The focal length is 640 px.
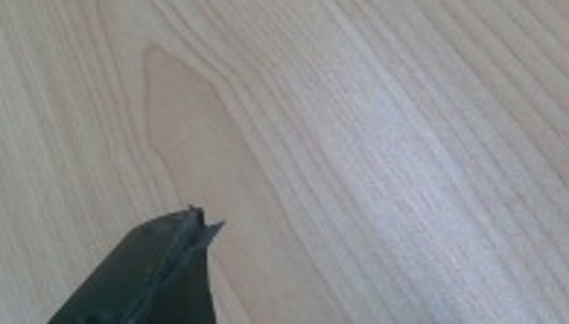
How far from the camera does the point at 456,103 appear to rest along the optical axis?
0.170 metres

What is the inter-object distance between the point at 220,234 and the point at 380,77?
62mm

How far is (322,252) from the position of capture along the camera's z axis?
0.153 m

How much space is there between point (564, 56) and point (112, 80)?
12.7cm

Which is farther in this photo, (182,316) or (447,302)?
(447,302)

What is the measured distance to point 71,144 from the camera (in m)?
0.179

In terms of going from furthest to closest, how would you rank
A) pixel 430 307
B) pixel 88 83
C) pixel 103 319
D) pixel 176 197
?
pixel 88 83, pixel 176 197, pixel 430 307, pixel 103 319

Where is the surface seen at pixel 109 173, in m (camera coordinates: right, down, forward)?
(-0.045, 0.003, 0.172)

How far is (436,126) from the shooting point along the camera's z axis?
0.548 feet

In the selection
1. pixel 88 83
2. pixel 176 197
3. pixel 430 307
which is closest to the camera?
pixel 430 307

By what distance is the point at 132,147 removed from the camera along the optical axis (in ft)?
0.575

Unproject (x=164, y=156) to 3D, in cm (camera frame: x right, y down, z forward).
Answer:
(-3.1, -0.1, 17.3)

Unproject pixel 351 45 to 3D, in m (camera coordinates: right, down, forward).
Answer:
(0.020, -0.033, 0.184)

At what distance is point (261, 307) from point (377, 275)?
2.9 centimetres

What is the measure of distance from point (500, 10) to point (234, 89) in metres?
0.080

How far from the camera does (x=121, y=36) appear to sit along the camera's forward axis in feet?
0.643

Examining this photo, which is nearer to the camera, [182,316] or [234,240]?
[182,316]

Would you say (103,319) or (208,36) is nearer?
(103,319)

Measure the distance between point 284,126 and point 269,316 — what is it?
52mm

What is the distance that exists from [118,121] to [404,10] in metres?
0.087

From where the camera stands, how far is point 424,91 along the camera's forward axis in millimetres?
173

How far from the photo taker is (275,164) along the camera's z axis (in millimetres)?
167

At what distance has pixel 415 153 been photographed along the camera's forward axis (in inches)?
6.45
